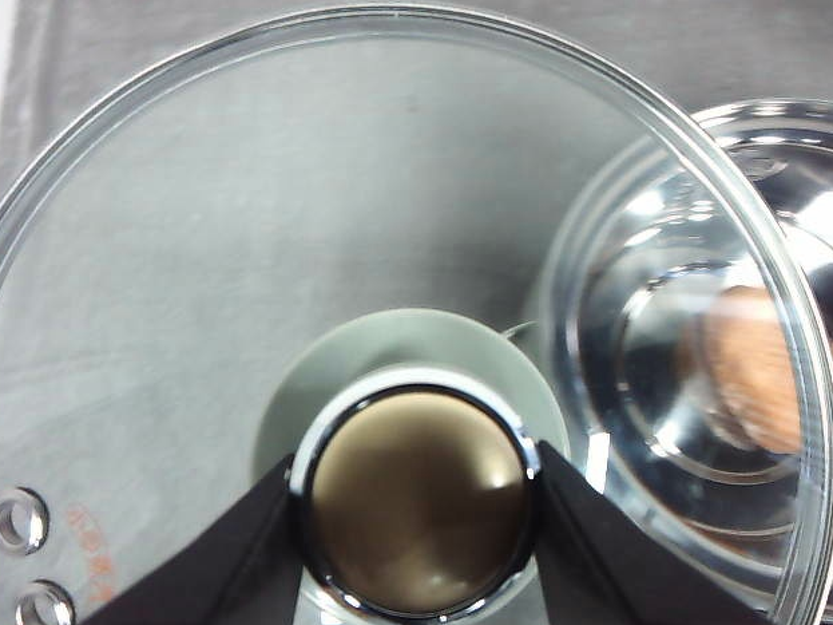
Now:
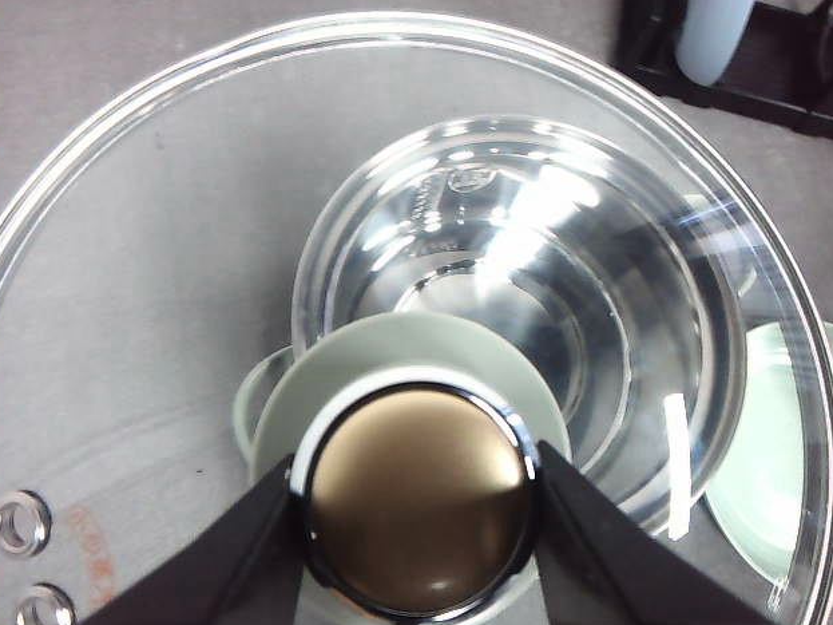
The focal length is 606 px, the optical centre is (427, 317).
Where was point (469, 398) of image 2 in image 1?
moved
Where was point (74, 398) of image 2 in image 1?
[315, 332]
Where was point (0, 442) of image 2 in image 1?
[251, 359]
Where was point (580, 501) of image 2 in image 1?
on the gripper
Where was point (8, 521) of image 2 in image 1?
moved
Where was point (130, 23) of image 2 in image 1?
out of view
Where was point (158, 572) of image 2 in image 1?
on the gripper
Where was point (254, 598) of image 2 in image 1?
on the gripper
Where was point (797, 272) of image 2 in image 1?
out of view
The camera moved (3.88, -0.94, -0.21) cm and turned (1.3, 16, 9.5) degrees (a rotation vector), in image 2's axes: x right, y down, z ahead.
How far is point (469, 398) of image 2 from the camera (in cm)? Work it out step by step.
Match in image 1: it moved, so can't triangulate
Estimated depth ≈ 10.8 cm
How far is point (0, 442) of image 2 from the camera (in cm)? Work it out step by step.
Match in image 1: (251, 359)
Lens distortion: small
Without the rotation = (251, 359) rotated by (-1.3, -16, -9.5) degrees = (58, 427)
Disparity in x = 58 − 0 = 58 px
Pixels from centre = 58 − 427 = -369 px
Depth = (focal length × move right − pixels from centre × move ahead) ÷ disparity = (606 × 3.88 − (-369) × (-0.21)) ÷ 58 = (2351.28 − 77.49) ÷ 58 = 2273.79 ÷ 58 = 39.2 cm
